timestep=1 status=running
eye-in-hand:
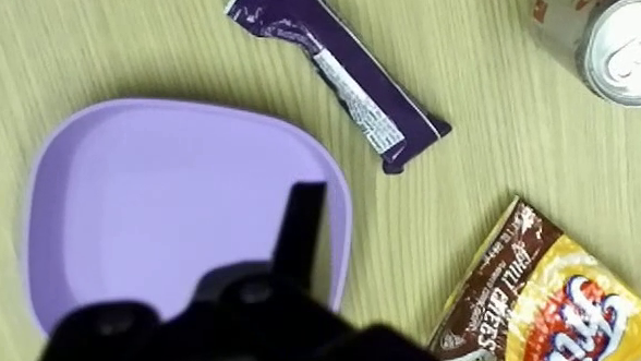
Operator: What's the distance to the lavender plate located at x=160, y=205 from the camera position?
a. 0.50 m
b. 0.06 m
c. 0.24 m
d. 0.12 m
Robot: a
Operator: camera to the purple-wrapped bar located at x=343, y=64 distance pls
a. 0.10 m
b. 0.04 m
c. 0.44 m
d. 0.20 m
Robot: c
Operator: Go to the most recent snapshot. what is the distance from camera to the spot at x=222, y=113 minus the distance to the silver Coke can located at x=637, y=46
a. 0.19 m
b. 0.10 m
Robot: b
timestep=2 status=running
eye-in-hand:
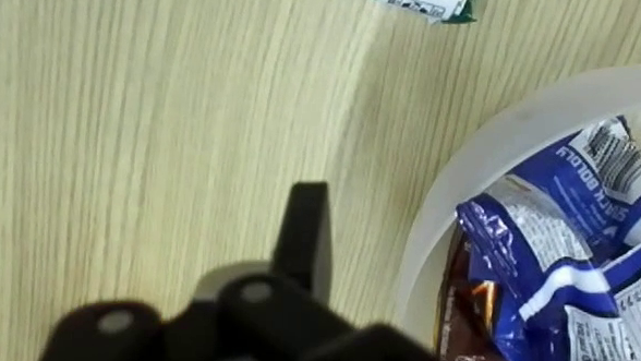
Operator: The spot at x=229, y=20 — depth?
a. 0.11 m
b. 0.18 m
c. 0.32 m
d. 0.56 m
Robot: c
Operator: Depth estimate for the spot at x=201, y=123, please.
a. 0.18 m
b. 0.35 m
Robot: b
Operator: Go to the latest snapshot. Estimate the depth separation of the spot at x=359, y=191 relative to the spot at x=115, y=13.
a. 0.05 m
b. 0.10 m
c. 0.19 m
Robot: a
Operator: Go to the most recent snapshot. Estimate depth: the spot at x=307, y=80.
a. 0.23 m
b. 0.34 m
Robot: b
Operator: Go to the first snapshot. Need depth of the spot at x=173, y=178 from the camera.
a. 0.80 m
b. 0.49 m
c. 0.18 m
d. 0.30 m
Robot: b
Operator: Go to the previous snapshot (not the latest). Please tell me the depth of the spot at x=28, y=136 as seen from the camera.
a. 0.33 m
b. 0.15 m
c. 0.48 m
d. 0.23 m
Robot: c
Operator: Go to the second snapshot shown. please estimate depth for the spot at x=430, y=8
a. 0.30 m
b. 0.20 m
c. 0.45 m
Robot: a
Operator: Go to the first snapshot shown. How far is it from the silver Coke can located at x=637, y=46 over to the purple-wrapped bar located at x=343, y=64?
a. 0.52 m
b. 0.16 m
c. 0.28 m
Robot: b
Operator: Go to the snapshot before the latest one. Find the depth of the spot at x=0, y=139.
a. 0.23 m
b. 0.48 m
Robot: b
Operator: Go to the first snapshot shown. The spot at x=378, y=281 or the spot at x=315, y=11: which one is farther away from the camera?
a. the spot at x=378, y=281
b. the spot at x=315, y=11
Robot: a
